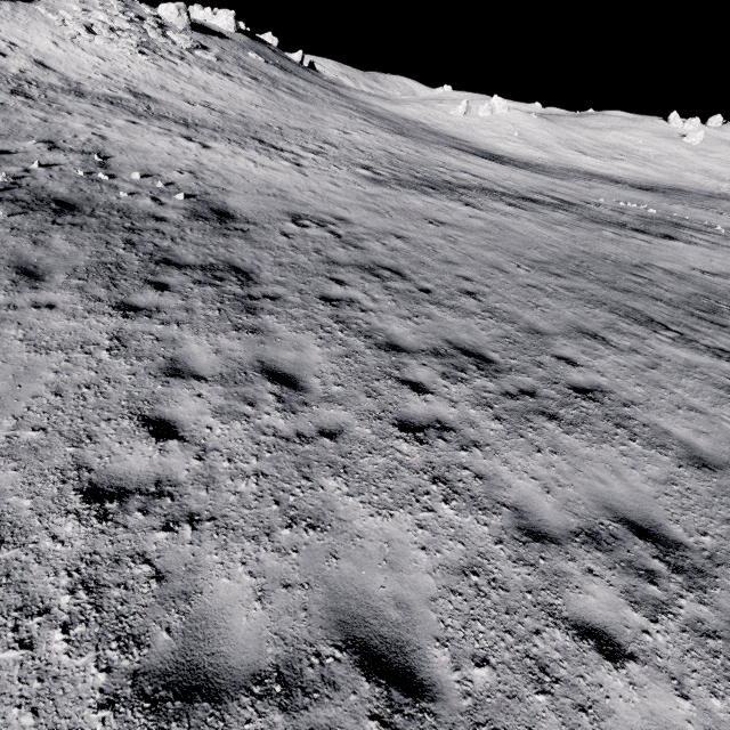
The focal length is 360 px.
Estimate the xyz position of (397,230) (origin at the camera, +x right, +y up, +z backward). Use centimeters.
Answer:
(122, 502, -1366)

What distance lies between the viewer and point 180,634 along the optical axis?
10.9 feet

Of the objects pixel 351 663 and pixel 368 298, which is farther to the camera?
pixel 368 298

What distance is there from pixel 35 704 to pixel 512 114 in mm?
82354

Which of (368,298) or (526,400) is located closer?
(526,400)

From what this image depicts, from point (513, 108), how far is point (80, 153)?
248 feet

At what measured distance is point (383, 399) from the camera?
20.6ft

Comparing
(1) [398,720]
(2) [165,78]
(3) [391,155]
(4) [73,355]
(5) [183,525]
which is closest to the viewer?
(1) [398,720]

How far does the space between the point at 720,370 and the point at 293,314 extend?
10.8 m

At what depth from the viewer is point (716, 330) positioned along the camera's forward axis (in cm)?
1143

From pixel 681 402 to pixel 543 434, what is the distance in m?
4.06

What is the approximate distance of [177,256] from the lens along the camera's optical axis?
9031 millimetres

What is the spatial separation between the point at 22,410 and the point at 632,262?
65.9 feet

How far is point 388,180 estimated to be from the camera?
20047 mm

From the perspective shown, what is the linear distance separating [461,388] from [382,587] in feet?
12.9

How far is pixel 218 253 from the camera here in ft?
31.3

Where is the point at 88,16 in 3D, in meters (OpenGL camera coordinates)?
(-23.50, 29.61, -31.02)

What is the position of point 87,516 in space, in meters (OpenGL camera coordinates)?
(-3.03, -1.65, -3.98)

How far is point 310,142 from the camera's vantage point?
79.9ft

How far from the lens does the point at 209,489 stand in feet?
14.6

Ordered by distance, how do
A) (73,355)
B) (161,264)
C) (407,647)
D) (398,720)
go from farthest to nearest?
(161,264) > (73,355) > (407,647) > (398,720)

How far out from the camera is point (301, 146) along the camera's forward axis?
896 inches

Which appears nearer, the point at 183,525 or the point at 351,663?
the point at 351,663
